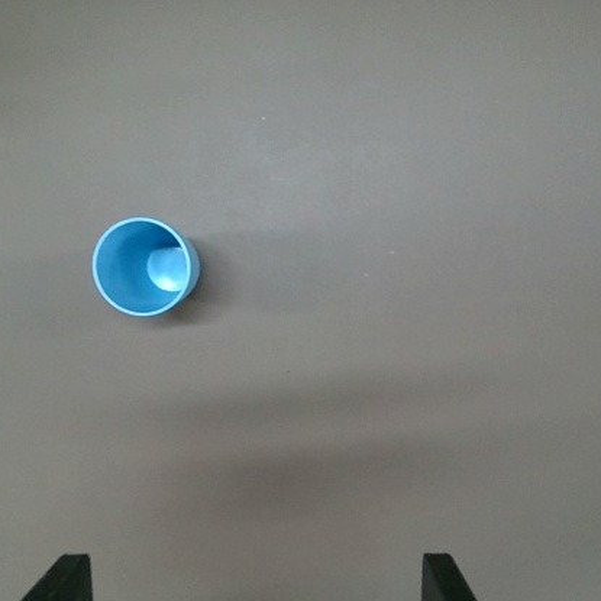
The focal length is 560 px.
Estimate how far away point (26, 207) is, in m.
0.54
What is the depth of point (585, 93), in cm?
51.1
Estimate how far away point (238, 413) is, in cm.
57.7
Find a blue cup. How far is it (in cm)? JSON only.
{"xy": [146, 267], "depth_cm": 55.1}
